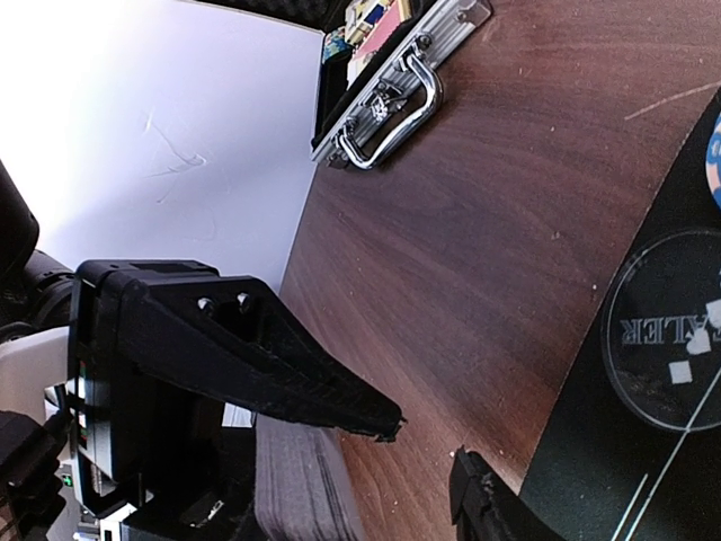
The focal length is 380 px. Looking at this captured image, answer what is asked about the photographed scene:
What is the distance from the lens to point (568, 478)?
11.2cm

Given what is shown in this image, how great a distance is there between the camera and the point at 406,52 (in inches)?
8.61

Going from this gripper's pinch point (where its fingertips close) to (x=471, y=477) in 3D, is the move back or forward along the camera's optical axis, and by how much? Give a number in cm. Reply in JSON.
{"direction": "back", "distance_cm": 1.7}

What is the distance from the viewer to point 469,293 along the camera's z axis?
185 millimetres

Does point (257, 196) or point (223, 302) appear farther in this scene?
point (257, 196)

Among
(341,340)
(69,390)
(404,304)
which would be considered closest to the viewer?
(69,390)

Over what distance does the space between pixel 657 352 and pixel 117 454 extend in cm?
17.1

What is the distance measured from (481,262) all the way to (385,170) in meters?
0.129

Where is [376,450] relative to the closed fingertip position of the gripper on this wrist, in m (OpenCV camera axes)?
(0.005, 0.063, 0.134)

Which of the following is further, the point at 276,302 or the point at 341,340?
the point at 341,340

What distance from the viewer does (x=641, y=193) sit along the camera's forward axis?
11.1cm

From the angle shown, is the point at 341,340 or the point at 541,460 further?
the point at 341,340

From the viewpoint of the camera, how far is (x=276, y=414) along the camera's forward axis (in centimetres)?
9.2

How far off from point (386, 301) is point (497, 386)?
10.7cm

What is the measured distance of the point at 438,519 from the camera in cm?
16.6

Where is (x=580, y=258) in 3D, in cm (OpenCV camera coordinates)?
(8.3, -0.3, 13.2)

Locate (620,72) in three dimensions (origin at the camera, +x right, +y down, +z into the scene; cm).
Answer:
(10.4, -8.0, 11.9)

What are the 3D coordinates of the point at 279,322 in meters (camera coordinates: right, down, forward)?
(-0.030, 0.019, 0.128)

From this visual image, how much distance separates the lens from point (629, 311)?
103mm

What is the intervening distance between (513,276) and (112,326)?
0.154 metres

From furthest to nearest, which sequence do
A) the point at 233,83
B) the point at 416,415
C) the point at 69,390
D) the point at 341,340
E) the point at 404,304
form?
the point at 233,83
the point at 341,340
the point at 404,304
the point at 416,415
the point at 69,390

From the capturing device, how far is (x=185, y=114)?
0.402 metres

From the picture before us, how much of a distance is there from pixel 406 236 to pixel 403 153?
64 mm

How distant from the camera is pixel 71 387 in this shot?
3.69 inches

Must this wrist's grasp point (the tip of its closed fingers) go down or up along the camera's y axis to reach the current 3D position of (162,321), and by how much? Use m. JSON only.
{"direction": "up", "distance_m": 0.041}

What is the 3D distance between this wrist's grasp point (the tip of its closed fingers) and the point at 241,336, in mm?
62

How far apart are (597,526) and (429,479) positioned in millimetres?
99
